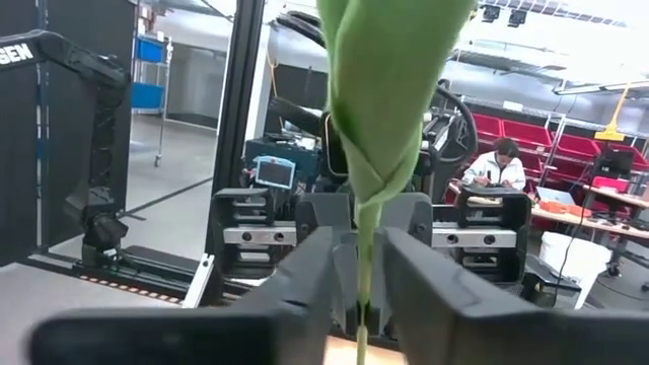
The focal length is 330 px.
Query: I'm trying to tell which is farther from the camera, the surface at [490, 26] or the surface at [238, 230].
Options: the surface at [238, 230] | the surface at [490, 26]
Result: the surface at [490, 26]
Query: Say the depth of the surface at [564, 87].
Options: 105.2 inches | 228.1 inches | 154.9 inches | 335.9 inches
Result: 154.9 inches
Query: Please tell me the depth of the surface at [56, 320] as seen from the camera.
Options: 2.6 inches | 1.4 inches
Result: 1.4 inches
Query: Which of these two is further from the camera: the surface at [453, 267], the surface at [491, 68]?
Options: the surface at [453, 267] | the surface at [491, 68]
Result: the surface at [491, 68]
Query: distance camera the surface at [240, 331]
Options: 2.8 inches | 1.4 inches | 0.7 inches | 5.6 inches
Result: 1.4 inches
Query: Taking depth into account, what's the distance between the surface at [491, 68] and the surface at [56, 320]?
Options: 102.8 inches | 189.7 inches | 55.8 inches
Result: 189.7 inches
